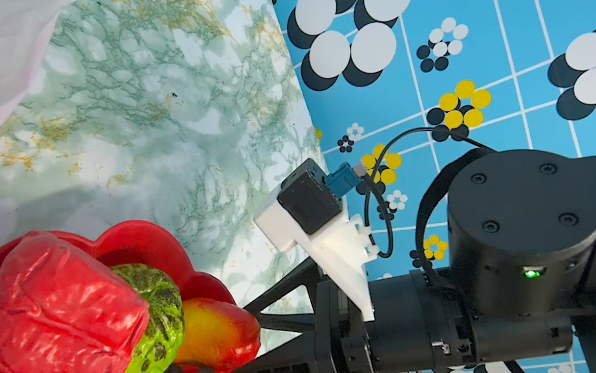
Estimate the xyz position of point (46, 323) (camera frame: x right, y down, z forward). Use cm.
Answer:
(-10.4, 5.3, 13.9)

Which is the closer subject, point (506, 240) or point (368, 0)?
point (506, 240)

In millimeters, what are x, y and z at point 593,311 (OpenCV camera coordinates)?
(138, 57, 203)

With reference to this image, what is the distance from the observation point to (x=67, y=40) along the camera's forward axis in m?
0.293

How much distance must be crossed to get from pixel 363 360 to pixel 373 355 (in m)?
0.027

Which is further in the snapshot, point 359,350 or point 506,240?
point 359,350

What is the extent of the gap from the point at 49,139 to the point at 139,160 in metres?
0.083

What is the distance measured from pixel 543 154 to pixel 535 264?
5.2 cm

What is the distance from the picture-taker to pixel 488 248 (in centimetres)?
17.7

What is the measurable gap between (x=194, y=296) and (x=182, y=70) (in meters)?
0.247

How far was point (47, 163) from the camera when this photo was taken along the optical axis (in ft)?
0.818

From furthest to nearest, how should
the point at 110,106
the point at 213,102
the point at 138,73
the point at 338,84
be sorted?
the point at 338,84 > the point at 213,102 > the point at 138,73 > the point at 110,106

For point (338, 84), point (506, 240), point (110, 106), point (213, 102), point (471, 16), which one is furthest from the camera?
point (338, 84)

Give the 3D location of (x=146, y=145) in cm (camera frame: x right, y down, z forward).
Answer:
(-14.2, -3.7, 34.1)

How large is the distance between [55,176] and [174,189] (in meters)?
0.121

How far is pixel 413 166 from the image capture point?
74.6 centimetres

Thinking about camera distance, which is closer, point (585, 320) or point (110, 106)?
point (585, 320)

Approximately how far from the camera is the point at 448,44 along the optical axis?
688 mm

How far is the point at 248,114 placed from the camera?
53.0 centimetres

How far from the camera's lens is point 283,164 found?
58.2 cm

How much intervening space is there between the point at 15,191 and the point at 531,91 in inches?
27.93

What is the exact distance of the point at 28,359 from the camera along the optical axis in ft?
0.442

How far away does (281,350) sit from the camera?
22.7 cm
